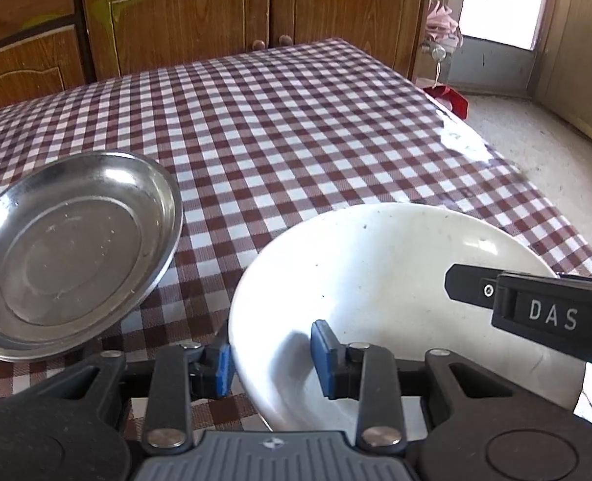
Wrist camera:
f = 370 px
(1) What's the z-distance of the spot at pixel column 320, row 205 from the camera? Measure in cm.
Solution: 31.5 centimeters
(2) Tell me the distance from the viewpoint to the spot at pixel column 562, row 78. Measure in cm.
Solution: 156.8 centimeters
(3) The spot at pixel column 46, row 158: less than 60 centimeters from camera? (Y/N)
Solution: Y
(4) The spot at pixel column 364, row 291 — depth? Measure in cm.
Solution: 18.7 centimeters
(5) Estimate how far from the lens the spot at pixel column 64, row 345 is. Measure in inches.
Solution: 6.9 inches
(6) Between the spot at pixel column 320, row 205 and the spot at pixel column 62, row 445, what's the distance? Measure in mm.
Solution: 282 millimeters
